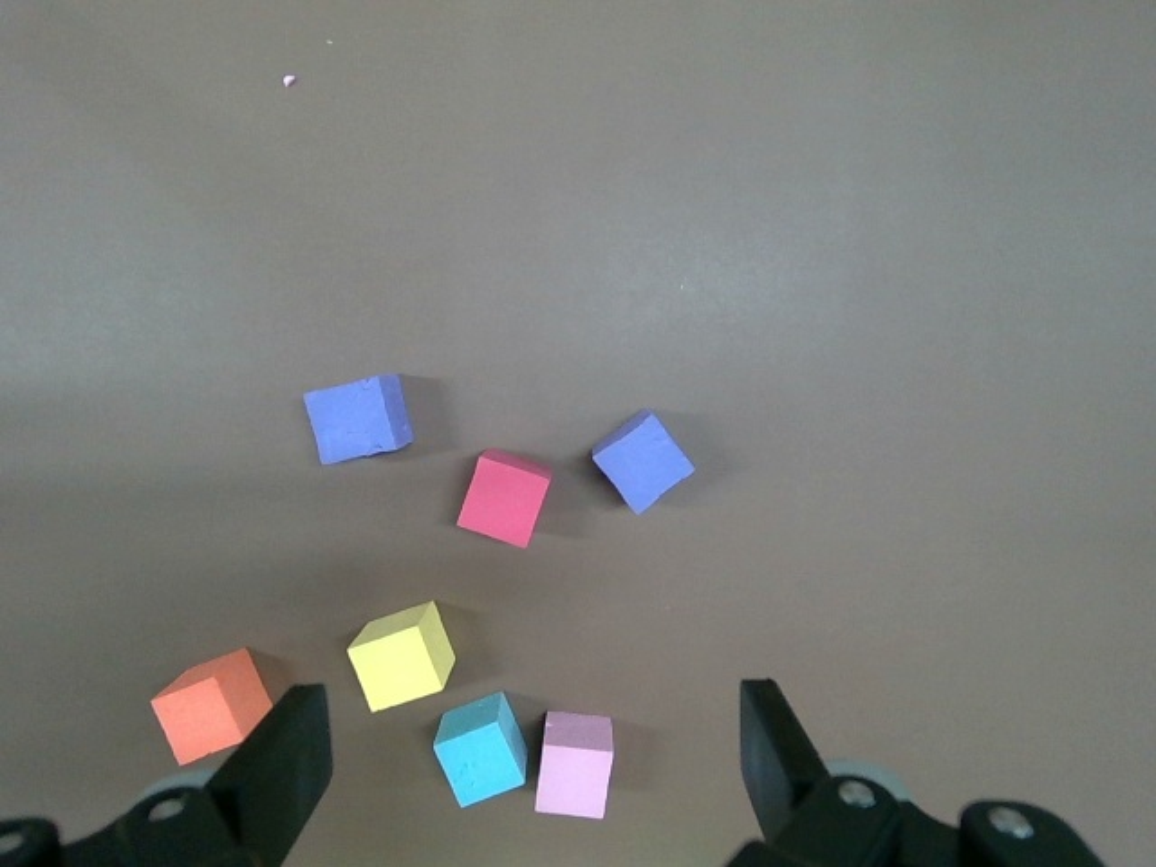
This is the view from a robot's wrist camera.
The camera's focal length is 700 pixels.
The real-world width of the purple cube @ (358, 419) is close to 7.5 cm.
The breadth of the pink block @ (508, 488) is about 5.9 cm.
The estimated distance from the purple cube @ (358, 419) to the pink block @ (508, 488) is 13.1 cm.
